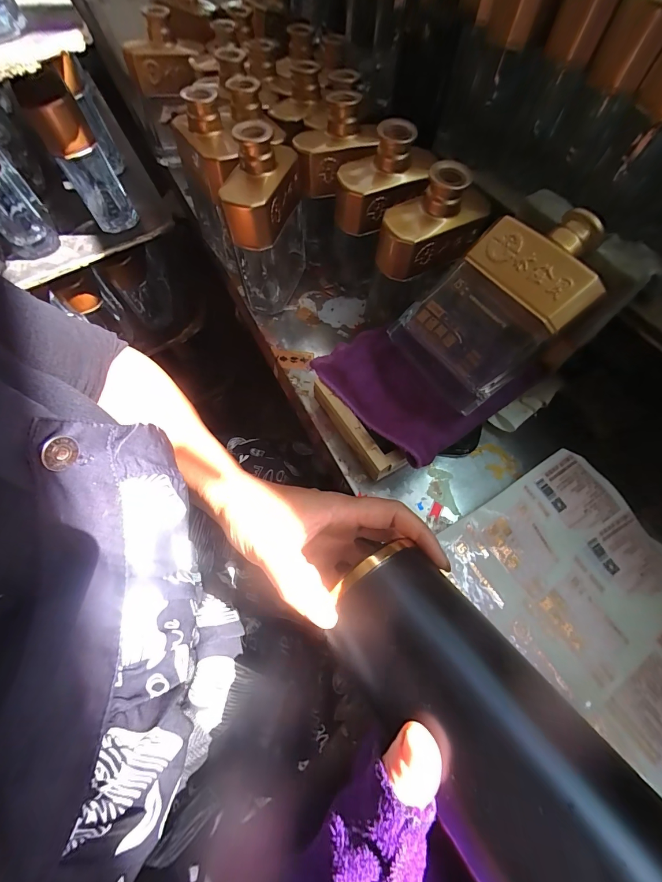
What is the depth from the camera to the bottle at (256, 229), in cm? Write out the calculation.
Opposite edges: (253, 120), (270, 314)
Physical span across the line of sight ≈ 22.5 cm
Span in pixels = √((270 − 253)² + (314 − 120)²) = 195 px
Focal length ≈ 340 px
Distance = focal length × physical span ÷ span in pixels = 340 × 22.5 ÷ 195 = 39.2 cm
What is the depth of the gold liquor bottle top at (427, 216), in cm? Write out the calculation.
Opposite edges: (377, 271), (472, 176)
Physical span across the line of sight ≈ 13.1 cm
Span in pixels = √((472 − 377)² + (271 − 176)²) = 134 px
Distance = focal length × physical span ÷ span in pixels = 340 × 13.1 ÷ 134 = 33.2 cm
